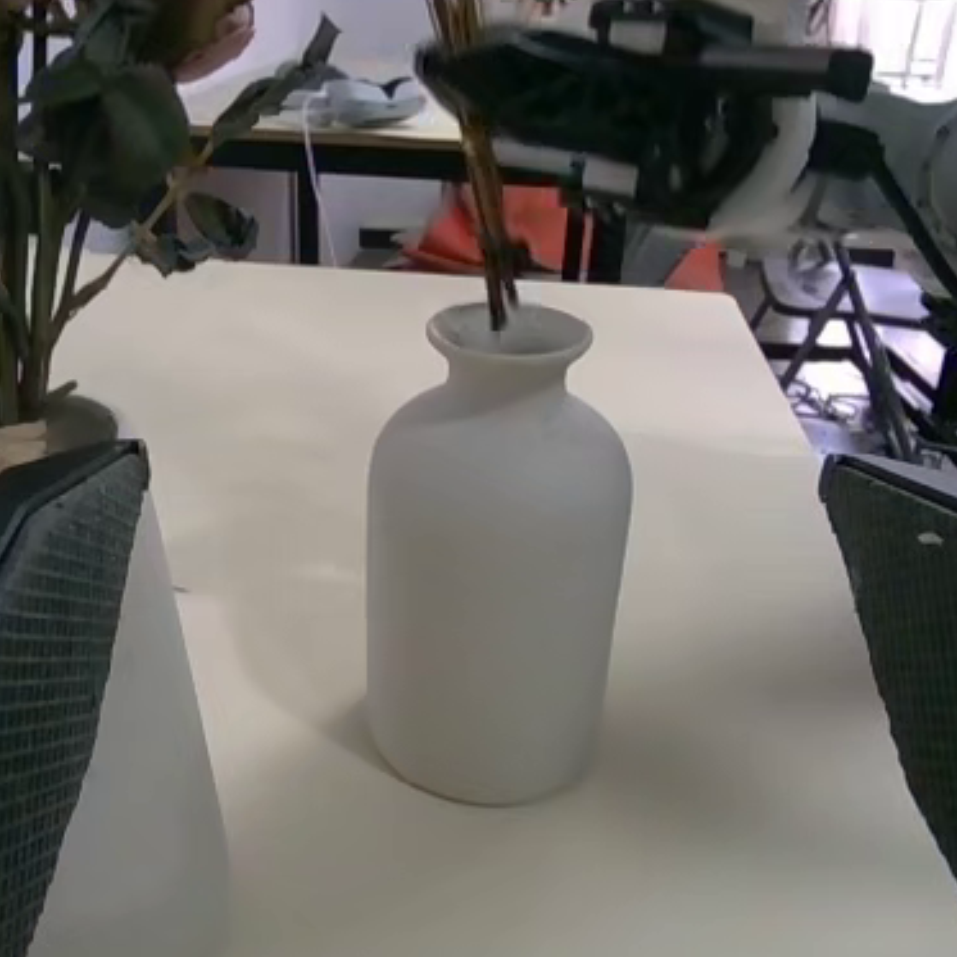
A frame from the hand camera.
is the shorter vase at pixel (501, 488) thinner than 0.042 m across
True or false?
false

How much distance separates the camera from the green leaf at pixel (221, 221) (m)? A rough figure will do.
about 0.21 m

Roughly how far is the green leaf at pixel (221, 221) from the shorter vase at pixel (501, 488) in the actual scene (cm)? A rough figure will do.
about 9 cm

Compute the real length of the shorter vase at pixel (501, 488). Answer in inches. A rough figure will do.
about 5 in

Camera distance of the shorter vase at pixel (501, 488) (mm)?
about 251 mm

